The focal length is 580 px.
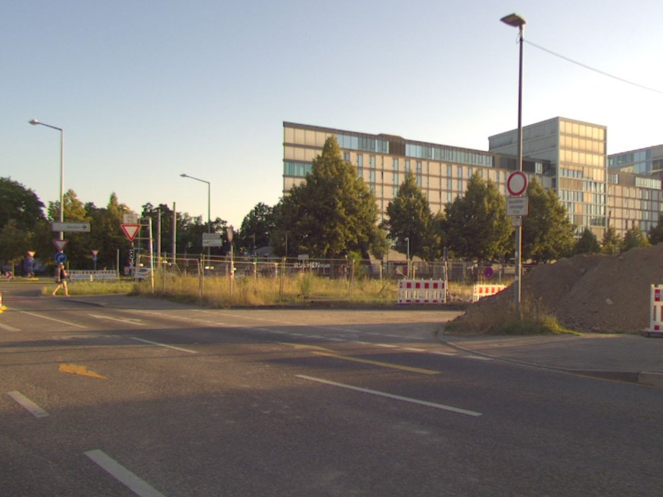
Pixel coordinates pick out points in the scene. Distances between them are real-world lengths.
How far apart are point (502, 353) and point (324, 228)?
45.9 meters

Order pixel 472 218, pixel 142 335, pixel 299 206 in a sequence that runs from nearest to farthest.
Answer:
1. pixel 142 335
2. pixel 299 206
3. pixel 472 218

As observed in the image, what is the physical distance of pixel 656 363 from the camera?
7.90m

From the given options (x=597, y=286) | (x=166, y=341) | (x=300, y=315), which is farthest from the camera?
(x=300, y=315)

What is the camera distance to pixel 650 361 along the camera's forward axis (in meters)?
8.14

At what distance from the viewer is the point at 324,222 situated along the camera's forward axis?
58.5 metres

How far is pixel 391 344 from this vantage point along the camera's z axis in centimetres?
1163

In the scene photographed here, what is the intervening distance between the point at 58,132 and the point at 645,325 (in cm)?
3464

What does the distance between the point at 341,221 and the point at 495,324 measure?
140 feet

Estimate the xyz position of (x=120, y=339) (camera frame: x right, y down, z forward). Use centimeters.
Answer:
(-438, 185, 1259)

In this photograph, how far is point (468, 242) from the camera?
2624 inches

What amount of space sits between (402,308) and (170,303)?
9.56 metres

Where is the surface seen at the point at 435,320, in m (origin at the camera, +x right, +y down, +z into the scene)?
(3.51, 2.36, 19.24)

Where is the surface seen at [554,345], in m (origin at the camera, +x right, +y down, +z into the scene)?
(4.15, 1.76, 10.45)

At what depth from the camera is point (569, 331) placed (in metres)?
12.3

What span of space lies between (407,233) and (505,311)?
48.0m

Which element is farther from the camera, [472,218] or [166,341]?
[472,218]

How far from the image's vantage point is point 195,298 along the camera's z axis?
79.6 ft

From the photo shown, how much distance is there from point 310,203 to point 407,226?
12904 millimetres

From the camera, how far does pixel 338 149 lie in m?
61.8

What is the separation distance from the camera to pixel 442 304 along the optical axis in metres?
24.6

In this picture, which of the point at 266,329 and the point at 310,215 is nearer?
the point at 266,329

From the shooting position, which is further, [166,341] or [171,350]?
[166,341]
